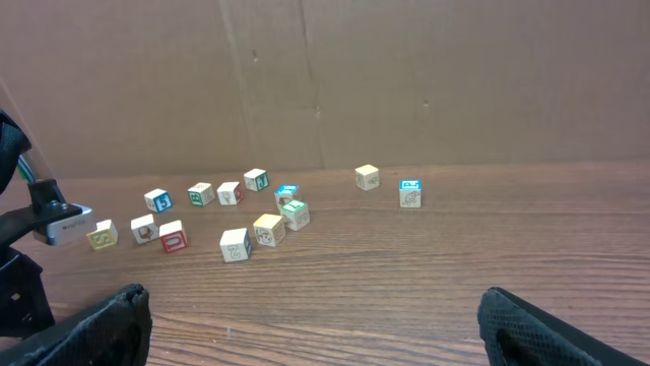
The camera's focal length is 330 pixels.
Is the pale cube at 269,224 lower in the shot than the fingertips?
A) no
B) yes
A
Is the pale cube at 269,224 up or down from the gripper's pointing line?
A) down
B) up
A
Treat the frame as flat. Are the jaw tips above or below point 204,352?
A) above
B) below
A
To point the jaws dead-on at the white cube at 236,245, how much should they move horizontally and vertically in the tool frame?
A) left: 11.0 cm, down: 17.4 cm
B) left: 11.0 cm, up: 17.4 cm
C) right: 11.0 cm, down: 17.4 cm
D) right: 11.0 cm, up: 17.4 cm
A
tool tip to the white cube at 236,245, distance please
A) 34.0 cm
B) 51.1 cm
A
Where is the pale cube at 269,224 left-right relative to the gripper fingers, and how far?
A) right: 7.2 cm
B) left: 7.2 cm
B
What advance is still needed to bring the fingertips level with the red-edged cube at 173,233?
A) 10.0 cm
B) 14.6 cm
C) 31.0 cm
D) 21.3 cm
C
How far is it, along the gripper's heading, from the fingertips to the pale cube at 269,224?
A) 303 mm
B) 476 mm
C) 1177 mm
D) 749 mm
A
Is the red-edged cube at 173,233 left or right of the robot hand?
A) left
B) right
A
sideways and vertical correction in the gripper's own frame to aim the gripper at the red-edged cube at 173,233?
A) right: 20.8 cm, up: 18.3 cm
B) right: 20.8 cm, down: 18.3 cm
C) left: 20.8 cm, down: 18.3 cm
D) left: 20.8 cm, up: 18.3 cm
C
